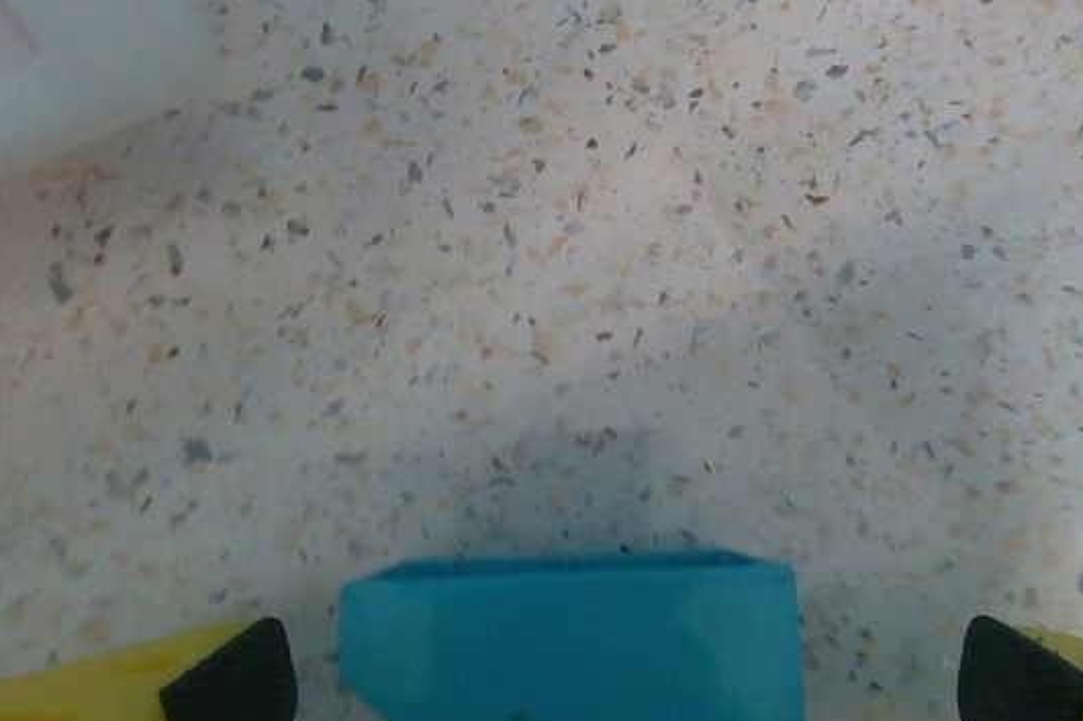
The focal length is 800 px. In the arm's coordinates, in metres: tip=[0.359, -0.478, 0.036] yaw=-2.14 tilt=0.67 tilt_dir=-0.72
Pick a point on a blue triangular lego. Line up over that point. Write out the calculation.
Blue triangular lego: at (577, 693)
Where the gripper would land: (627, 666)
Error right in the picture: about -0.007 m
Error up in the picture: about -0.001 m
Picture right, in the arm's axes = (cos(yaw), sin(yaw)) = (cos(-2.14), sin(-2.14)) = (-0.539, -0.842)
Picture up, in the arm's axes = (-sin(yaw), cos(yaw)) = (0.842, -0.539)
Move = error right * picture right + error up * picture up = -0.007 * (-0.539, -0.842) + (-0.001) * (0.842, -0.539) = (0.003, 0.006) m
Goal = tip + move = (0.359, -0.478) + (0.003, 0.006) = (0.362, -0.472) m
Length of the move = sqrt(0.003^2 + 0.006^2) = 0.007 m
Lined up to begin with (within 0.02 m)? 0.007 < 0.02, so yes
